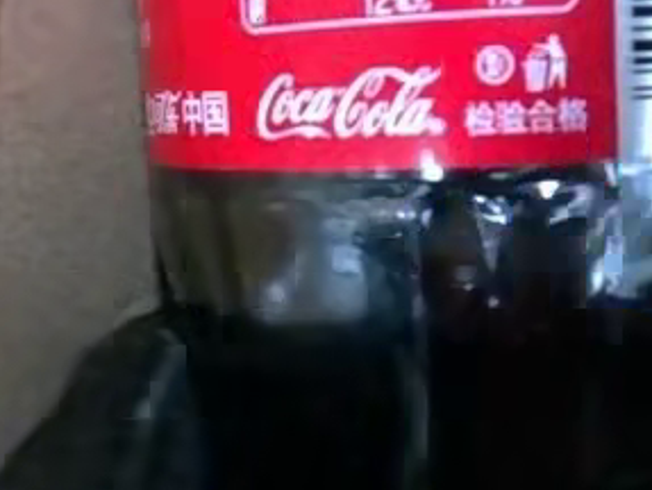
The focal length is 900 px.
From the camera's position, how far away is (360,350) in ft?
0.232

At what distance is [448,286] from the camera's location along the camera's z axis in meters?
0.067

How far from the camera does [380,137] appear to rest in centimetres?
6.7

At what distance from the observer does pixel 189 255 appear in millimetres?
79

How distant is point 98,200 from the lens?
9.1 centimetres

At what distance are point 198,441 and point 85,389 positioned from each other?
11 mm

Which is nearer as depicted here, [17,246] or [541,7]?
[541,7]

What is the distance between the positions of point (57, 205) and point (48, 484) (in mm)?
31

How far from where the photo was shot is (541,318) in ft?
0.220

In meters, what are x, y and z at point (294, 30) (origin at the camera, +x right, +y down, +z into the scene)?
(-0.002, -0.016, 0.069)

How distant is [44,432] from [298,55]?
0.036m

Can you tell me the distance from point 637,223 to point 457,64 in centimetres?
1.8

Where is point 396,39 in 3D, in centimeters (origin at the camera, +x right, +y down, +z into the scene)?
(0.5, -1.5, 6.6)

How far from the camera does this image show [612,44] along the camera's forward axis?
64 mm

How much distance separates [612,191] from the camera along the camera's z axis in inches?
2.58

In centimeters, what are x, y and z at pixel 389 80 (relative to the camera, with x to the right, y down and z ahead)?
(0.5, -1.2, 6.6)

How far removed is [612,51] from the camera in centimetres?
6.4

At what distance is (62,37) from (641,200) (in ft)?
0.185

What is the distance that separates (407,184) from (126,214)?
0.037m
